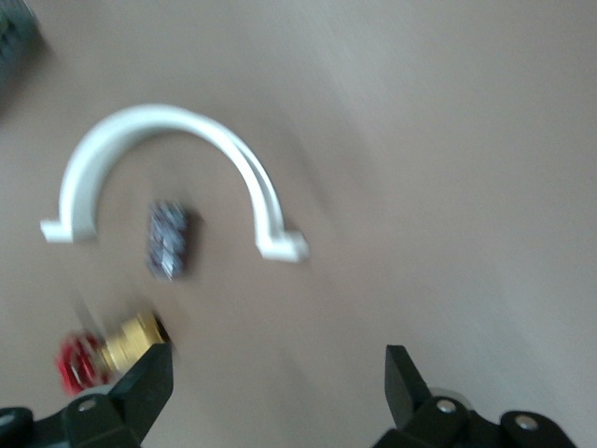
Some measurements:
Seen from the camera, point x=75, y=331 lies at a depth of 311 millimeters.
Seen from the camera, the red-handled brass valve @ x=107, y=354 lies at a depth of 272 millimeters.
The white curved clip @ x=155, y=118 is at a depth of 244 millimeters.
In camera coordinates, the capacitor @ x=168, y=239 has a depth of 247 millimeters.
